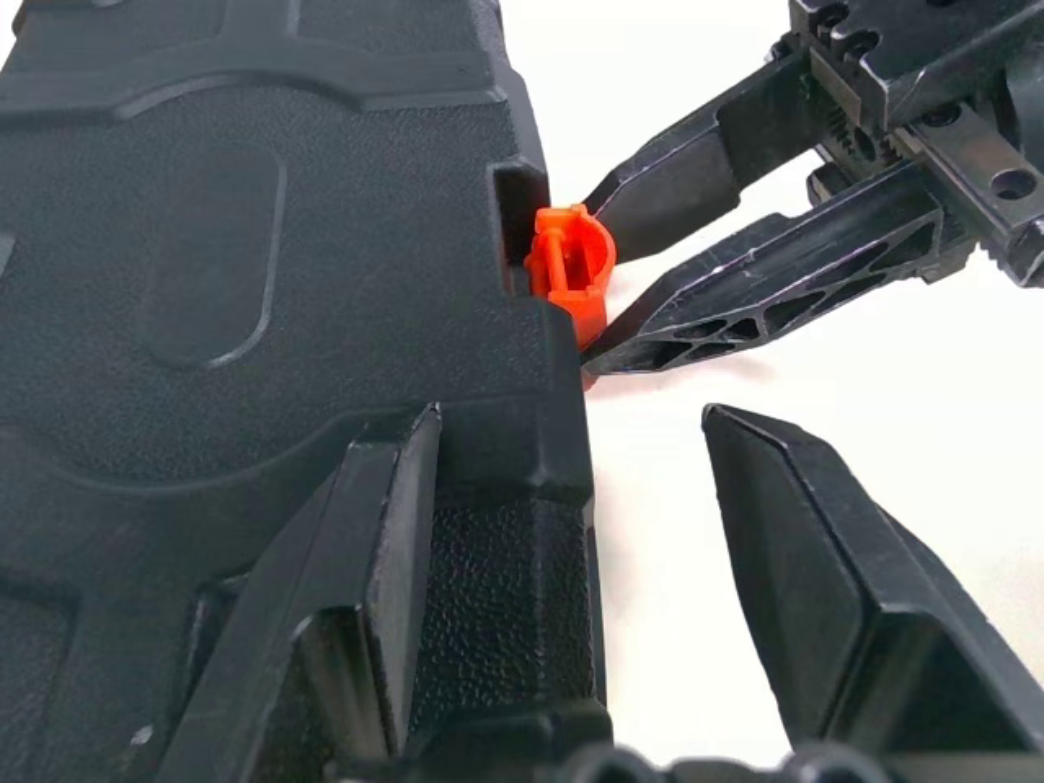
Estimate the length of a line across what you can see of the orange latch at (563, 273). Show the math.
Actual size ~ 1.8 cm
Endpoints: (528, 268), (608, 280)
Size in the image = sqrt((608 - 528)**2 + (280 - 268)**2) = 81 px
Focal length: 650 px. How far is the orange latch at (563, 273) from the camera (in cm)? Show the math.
Distance from the camera = focal length * actual size / size in the image = 650 * 1.8 / 81 = 14.4 cm
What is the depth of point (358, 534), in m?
0.067
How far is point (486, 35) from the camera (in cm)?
16.4
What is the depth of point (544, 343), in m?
0.116
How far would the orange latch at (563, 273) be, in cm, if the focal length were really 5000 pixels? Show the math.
Distance from the camera = focal length * actual size / size in the image = 5000 * 1.8 / 81 = 111.1 cm
